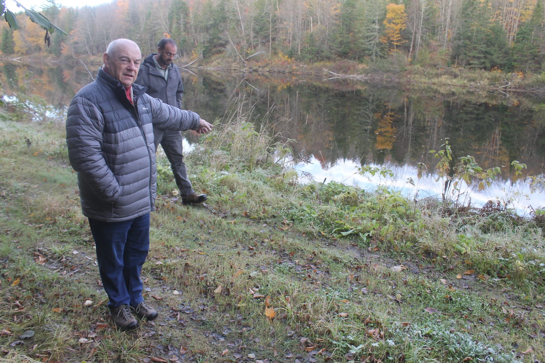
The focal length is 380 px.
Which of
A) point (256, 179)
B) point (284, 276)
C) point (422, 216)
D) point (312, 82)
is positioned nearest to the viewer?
point (284, 276)

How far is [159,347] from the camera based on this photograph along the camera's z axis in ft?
9.24

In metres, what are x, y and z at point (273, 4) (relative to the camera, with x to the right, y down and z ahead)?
(0.08, -27.37, 59.59)

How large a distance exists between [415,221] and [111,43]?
4.70m

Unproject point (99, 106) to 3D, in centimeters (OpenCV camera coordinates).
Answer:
(-110, -47, 244)

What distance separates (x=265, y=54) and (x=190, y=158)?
47045mm

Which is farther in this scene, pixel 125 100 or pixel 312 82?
pixel 312 82

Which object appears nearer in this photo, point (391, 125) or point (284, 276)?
point (284, 276)

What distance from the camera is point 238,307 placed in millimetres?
3361

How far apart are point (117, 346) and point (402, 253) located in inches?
136

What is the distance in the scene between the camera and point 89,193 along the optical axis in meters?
2.55

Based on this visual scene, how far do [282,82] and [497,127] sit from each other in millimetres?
21976

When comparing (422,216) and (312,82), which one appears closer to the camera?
(422,216)

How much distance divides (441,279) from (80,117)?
386 cm

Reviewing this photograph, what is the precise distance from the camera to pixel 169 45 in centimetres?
498

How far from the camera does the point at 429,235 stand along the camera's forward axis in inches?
205

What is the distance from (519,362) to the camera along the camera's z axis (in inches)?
112

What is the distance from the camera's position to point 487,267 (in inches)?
179

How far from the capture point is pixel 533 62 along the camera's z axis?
3788 centimetres

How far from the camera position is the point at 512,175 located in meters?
10.9

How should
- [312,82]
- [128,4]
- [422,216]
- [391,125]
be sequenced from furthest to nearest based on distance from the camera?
[128,4]
[312,82]
[391,125]
[422,216]

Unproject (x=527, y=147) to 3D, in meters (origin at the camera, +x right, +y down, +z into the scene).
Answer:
(9.60, -1.28, 14.50)

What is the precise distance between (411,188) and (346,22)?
47.2m
